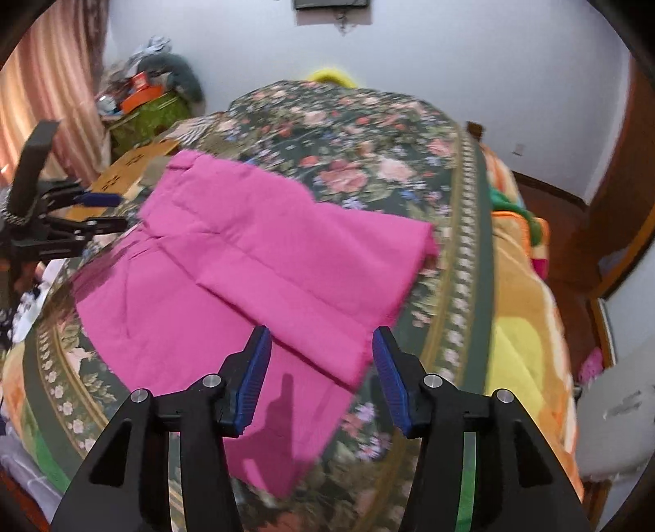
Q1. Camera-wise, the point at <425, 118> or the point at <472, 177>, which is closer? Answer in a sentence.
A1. The nearer to the camera, of the point at <425, 118> and the point at <472, 177>, is the point at <472, 177>.

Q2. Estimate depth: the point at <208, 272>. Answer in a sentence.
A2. From the viewpoint of this photo, the point at <208, 272> is 0.205m away.

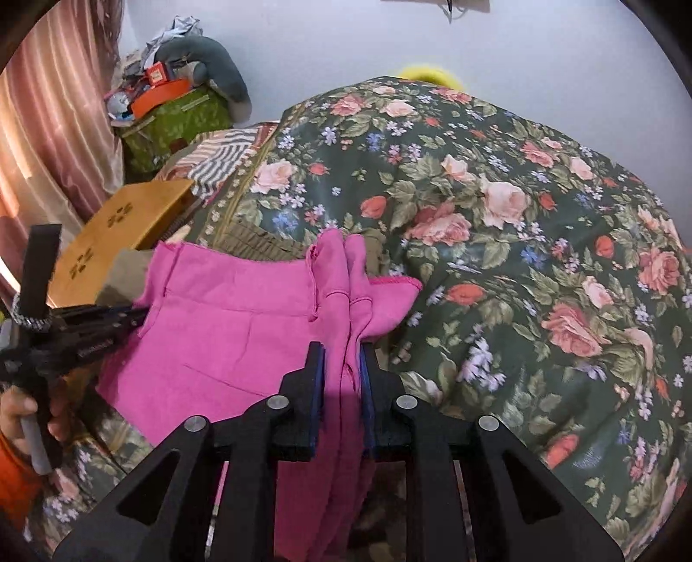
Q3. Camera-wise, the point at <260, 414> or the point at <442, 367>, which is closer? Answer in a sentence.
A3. The nearer to the camera, of the point at <260, 414> and the point at <442, 367>, is the point at <260, 414>.

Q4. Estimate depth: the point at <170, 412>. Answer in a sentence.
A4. From the viewpoint of this photo, the point at <170, 412> is 0.123m away.

